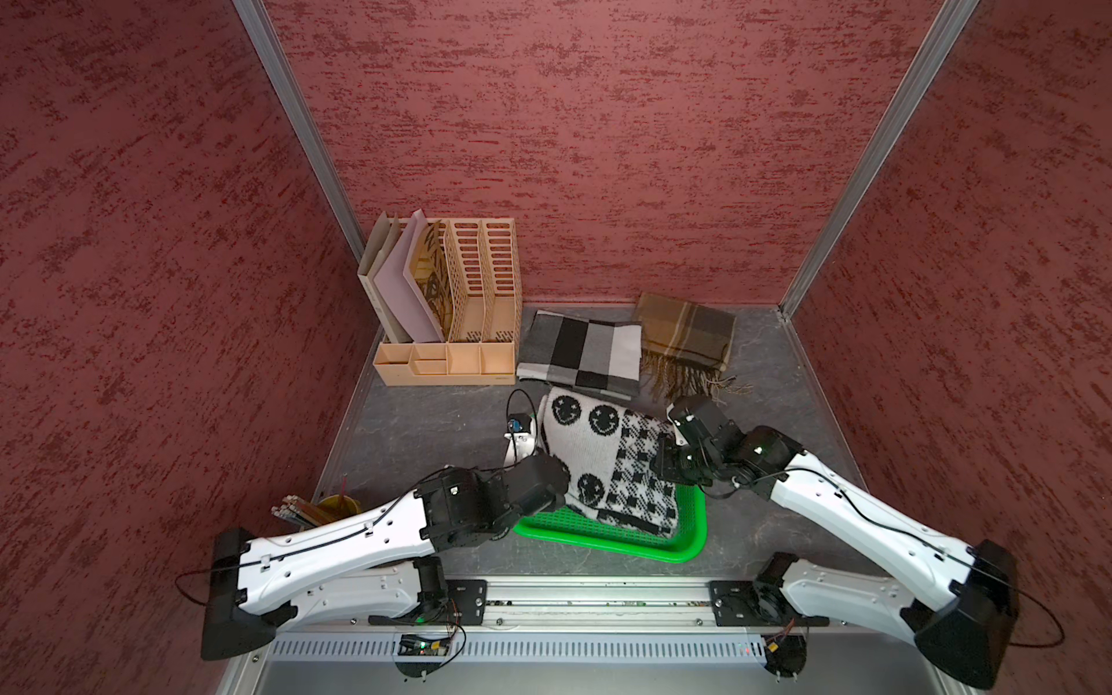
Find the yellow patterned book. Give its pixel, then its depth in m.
(429, 273), 1.009 m
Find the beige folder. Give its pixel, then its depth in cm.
(393, 332), 99.3 cm
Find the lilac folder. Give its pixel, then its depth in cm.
(408, 308), 99.0 cm
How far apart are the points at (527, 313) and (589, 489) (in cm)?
57.7
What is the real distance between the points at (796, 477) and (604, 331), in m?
0.697
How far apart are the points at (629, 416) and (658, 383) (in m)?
0.258
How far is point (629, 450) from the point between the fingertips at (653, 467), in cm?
5.2
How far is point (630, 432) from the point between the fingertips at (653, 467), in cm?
7.6
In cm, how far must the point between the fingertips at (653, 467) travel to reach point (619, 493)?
7.9
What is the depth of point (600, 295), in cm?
125.1
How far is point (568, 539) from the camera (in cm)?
74.1
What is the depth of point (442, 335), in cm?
104.2
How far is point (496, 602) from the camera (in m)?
0.763
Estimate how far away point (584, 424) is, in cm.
84.0
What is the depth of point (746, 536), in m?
0.833
